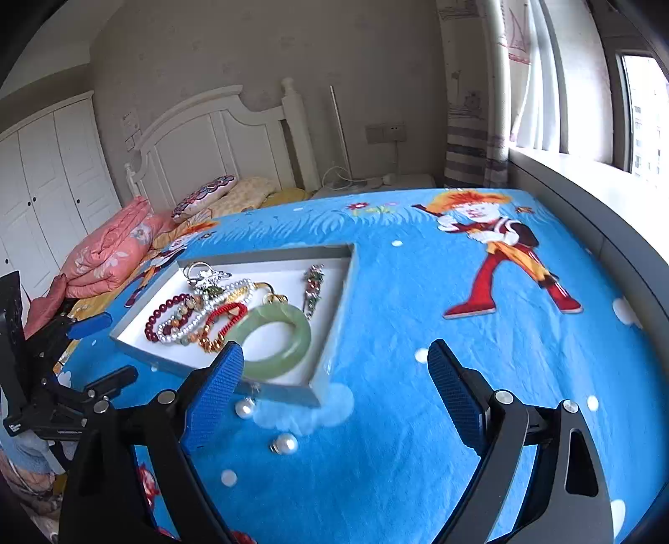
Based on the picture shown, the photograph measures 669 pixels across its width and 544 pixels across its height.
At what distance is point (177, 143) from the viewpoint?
1189 millimetres

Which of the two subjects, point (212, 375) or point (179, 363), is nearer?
point (212, 375)

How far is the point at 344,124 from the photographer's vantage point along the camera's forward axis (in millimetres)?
1016

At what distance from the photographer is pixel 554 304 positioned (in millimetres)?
177

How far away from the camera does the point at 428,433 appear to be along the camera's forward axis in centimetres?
13.2

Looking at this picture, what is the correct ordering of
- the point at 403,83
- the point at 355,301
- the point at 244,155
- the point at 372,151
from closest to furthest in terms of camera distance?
the point at 355,301 < the point at 403,83 < the point at 372,151 < the point at 244,155

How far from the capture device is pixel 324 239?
1.195 ft

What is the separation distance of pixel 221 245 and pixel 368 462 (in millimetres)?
425

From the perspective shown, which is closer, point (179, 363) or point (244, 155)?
point (179, 363)

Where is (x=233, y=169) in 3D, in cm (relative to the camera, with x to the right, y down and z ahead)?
(-56.5, -58.4, 123.8)

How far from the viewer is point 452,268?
0.839 ft

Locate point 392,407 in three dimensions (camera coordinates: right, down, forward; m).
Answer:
(0.037, 0.087, 0.153)

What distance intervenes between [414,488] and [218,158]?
1.517 meters

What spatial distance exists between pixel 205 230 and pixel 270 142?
30.98 inches

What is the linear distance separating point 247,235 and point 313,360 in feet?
1.058

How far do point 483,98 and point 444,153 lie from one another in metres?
0.441

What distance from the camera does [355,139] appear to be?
104.9cm

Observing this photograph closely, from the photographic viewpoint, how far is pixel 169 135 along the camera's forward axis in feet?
3.818

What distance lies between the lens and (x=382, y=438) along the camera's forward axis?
0.137 metres

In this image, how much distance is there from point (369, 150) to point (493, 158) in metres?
0.675

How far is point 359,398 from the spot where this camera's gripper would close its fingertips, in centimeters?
6.1

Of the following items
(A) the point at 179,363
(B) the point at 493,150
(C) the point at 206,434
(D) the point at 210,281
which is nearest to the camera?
(C) the point at 206,434

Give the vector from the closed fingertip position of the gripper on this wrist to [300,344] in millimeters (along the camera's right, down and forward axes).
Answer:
(-29, 15, 62)

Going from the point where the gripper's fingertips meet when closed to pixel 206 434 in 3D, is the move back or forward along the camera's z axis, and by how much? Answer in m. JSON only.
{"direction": "back", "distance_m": 0.063}

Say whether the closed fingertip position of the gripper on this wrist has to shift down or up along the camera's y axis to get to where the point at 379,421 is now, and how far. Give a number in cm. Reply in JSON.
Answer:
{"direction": "down", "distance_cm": 5.7}

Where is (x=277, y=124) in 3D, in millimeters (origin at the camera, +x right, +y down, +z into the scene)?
(-279, -719, 1043)

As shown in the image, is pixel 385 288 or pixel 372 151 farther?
pixel 372 151
